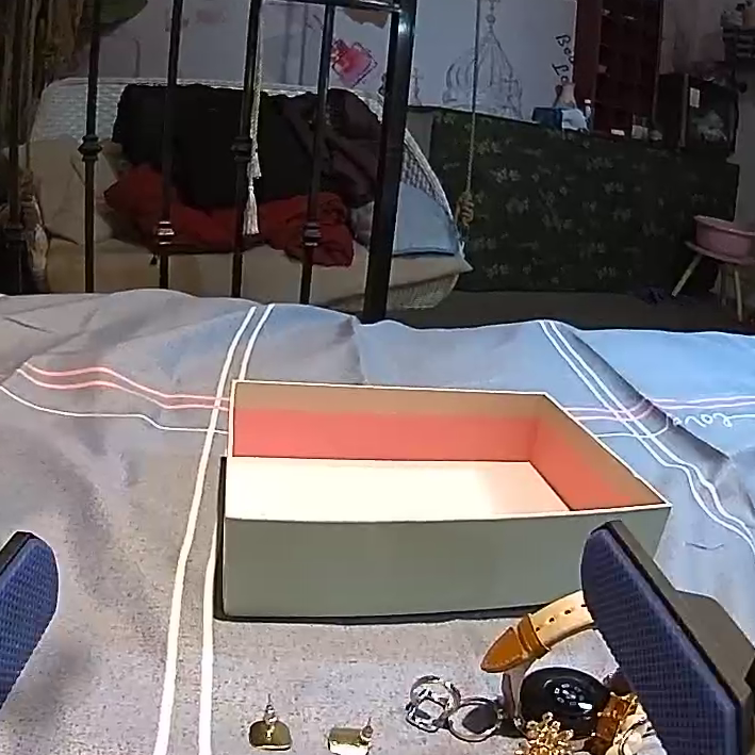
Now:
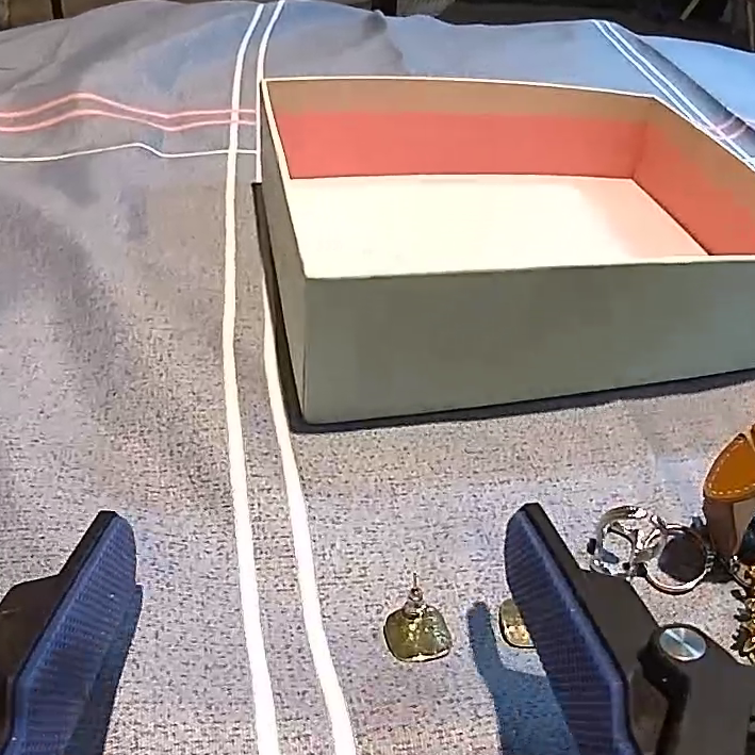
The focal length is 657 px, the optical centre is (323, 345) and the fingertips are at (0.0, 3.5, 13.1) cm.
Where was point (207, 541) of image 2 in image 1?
[146, 669]
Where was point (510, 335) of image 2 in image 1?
[363, 568]
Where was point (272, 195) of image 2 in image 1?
[225, 468]
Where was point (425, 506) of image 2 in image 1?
[293, 669]
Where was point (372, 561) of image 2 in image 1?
[250, 694]
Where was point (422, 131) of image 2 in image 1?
[350, 428]
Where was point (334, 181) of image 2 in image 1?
[276, 460]
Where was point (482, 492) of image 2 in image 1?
[336, 666]
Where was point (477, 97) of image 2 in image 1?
[396, 401]
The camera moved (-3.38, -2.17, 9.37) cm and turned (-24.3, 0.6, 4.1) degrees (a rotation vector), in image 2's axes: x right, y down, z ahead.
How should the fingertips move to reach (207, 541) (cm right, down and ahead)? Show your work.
Same point in image 1: (146, 669)
Lens distortion: too large to triangulate
Depth by eye ≈ 14.8 cm
Right of the camera ≈ -2.7 cm
Down from the camera ≈ 4.6 cm
From the fingertips = (right, down, depth) − fingertips = (-2.7, 4.6, 14.8) − (0.0, 3.5, 13.1) = (-2.7, 1.1, 1.7) cm
Is that point where the fingertips would close? maybe
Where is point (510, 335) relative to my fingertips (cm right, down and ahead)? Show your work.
Same point in image 1: (363, 568)
Lens distortion: small
Corrected for the turn = (363, 568) rotated by (24.3, -0.6, -4.1) degrees = (360, 278)
Parallax in x = 360 − 510 = -150 px
Pixels from centre = 360 − 323 = 37 px
Depth = (focal length × move right − pixels from centre × move ahead) / parallax = (657 × (-3.38) − 37 × 9.37) / (-150) = (-2220.66 − 346.69) / (-150) = -2567.35 / (-150) = 17.1 cm
Right of the camera = (x − centre x) × depth / focal length = (510 − 323) × 17.1 / 657 = 4.9 cm
Down from the camera = (y − centre y) × depth / focal length = (335 − 345) × 17.1 / 657 = -0.3 cm
From the fingertips = (right, down, depth) − fingertips = (4.9, -0.3, 17.1) − (0.0, 3.5, 13.1) = (4.9, -3.8, 4.0) cm
Is that point where the fingertips would close? no
